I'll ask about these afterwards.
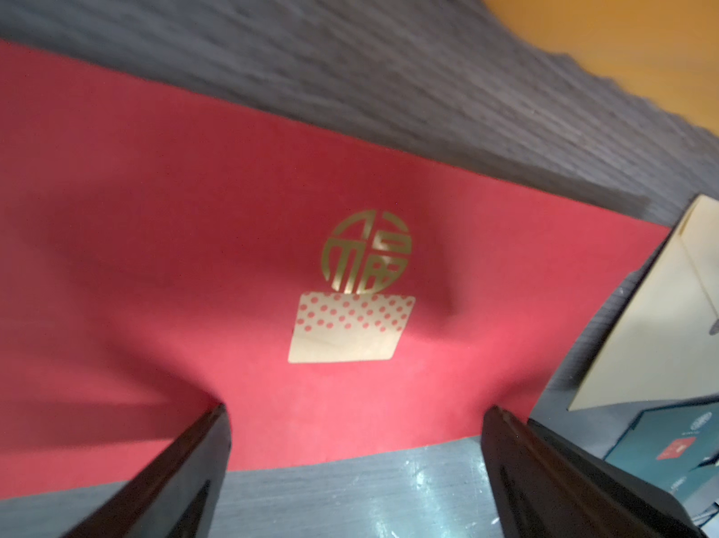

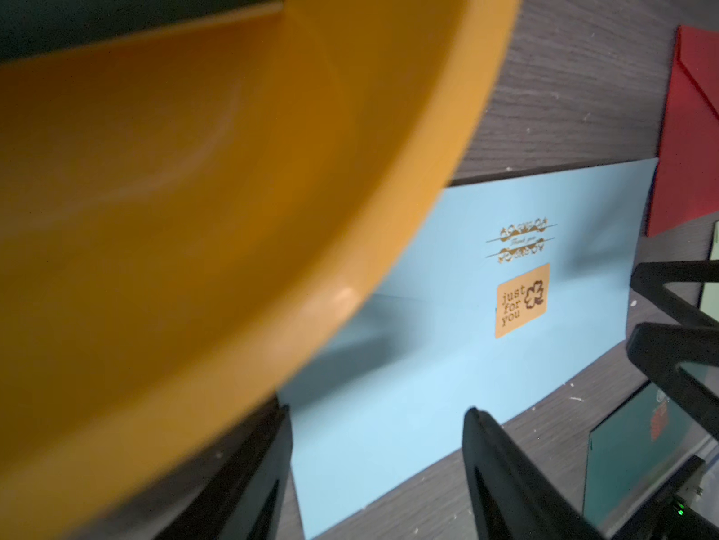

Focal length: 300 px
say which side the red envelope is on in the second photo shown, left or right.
Right.
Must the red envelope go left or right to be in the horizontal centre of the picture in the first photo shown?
Right.
